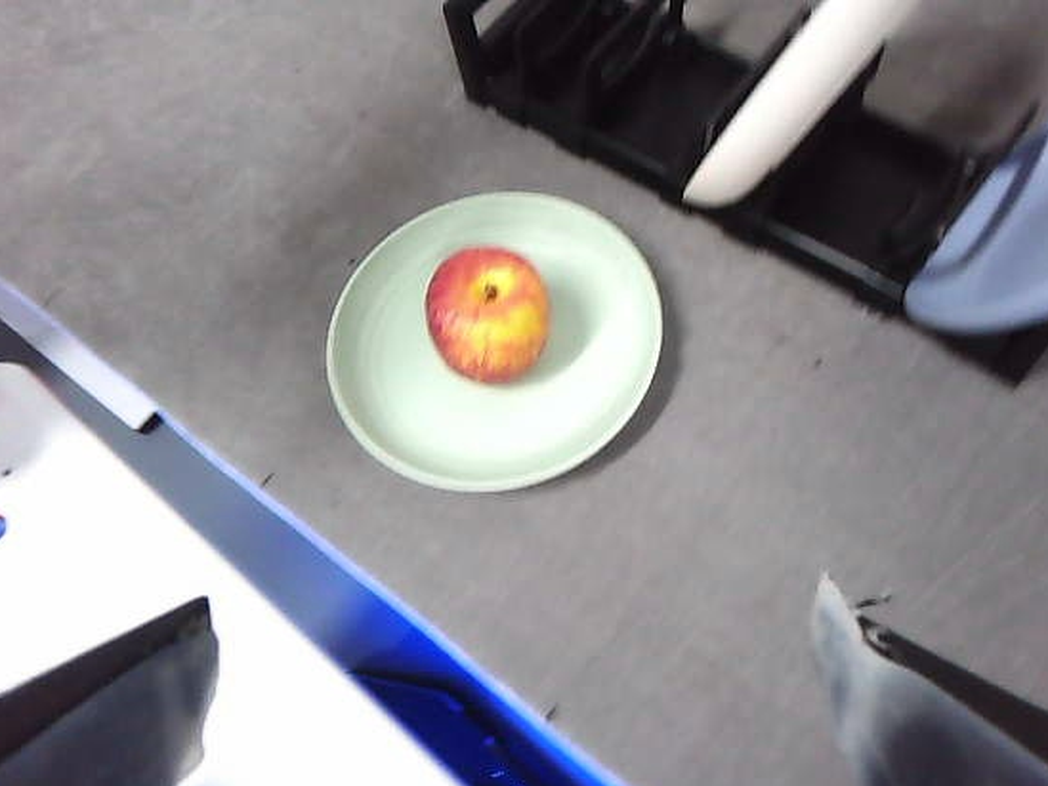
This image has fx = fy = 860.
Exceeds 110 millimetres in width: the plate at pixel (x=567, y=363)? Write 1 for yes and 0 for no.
1
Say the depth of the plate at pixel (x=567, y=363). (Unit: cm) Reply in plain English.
The z-distance from the camera to the plate at pixel (x=567, y=363) is 51.2 centimetres.
